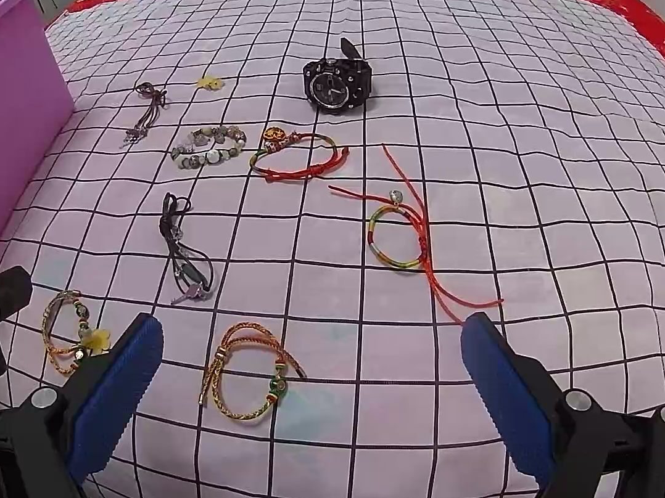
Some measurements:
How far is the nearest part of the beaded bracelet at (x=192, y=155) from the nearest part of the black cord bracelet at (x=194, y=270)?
3.7 cm
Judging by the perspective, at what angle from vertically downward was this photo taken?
32 degrees
